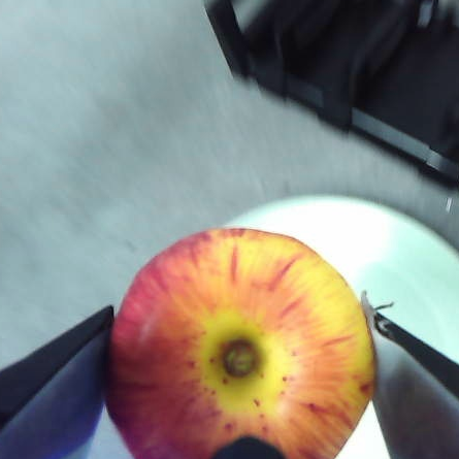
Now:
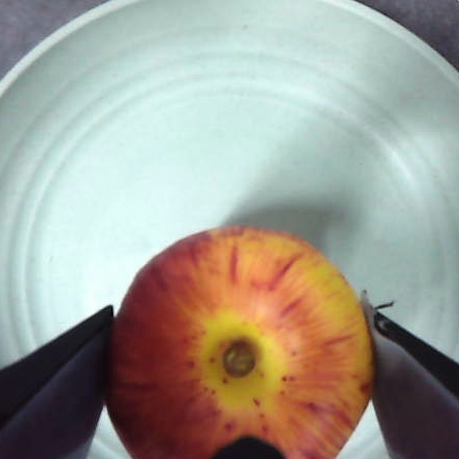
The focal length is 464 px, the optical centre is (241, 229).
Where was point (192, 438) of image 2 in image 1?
moved
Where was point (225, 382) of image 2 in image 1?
moved
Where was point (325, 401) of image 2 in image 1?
moved
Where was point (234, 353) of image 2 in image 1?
moved
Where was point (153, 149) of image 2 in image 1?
hidden
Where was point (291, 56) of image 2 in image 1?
[340, 238]
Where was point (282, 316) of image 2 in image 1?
moved
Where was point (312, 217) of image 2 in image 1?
hidden
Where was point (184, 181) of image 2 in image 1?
hidden
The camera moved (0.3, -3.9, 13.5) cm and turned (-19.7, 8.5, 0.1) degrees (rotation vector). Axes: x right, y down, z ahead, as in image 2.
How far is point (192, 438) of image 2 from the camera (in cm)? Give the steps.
Match in image 1: it moved, so can't triangulate
Estimated depth ≈ 9.9 cm
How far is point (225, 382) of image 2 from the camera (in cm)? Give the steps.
Match in image 1: it moved, so can't triangulate
Estimated depth ≈ 10.1 cm
